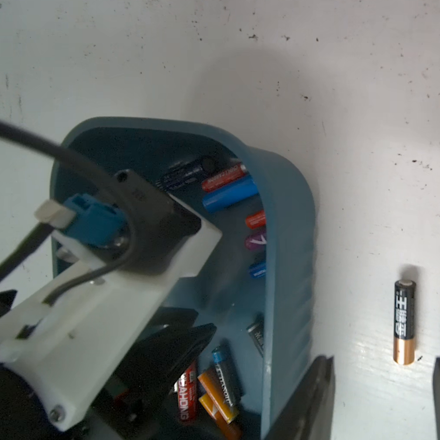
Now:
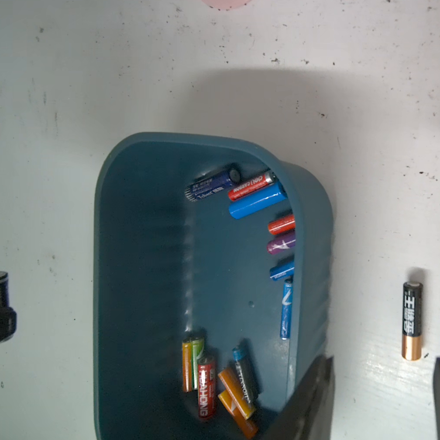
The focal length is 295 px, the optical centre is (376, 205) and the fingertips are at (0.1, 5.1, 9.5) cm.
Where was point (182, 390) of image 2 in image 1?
[160, 393]
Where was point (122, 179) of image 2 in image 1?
[80, 167]
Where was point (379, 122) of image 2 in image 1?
[368, 105]
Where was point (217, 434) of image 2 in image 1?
[200, 438]
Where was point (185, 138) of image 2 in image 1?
[147, 123]
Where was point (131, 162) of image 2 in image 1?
[89, 149]
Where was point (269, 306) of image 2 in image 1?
[250, 305]
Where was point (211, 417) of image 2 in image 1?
[192, 421]
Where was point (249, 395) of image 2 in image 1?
[231, 398]
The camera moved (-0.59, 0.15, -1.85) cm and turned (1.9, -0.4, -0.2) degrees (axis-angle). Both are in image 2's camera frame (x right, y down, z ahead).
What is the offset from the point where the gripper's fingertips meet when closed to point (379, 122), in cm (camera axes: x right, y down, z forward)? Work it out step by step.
Match in image 1: (368, 105)
Lens distortion: small
With the camera's turn undone = (368, 105) rotated by (-1.9, 0.4, 0.2) degrees = (370, 116)
Parallax in x = 370 − 379 = -9 px, too small to triangulate
Depth ≈ 20.9 cm
Right of the camera ≈ 0.2 cm
Down from the camera ≈ -5.5 cm
From the fingertips = (right, down, depth) − fingertips = (0.2, -5.5, 20.9) − (0.1, 5.1, 9.5) = (0.1, -10.6, 11.4) cm
Would closing now pinch that exact spot? no
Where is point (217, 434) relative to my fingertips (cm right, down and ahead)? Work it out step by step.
Match in image 1: (200, 438)
Lens distortion: small
With the camera's turn undone = (200, 438) rotated by (-1.9, 0.4, 0.2) degrees = (197, 453)
Parallax in x = 197 − 217 = -20 px
Pixels from centre = 197 − 376 = -179 px
Depth = (focal length × move right − pixels from centre × move ahead) / parallax = (295 × (-0.59) − (-179) × (-1.85)) / (-20) = (-174.05 − 331.15) / (-20) = -505.2 / (-20) = 25.3 cm
Right of the camera ≈ -13.8 cm
Down from the camera ≈ 18.4 cm
From the fingertips = (right, down, depth) − fingertips = (-13.8, 18.4, 25.3) − (0.1, 5.1, 9.5) = (-13.9, 13.3, 15.8) cm
Would closing now pinch that exact spot? no
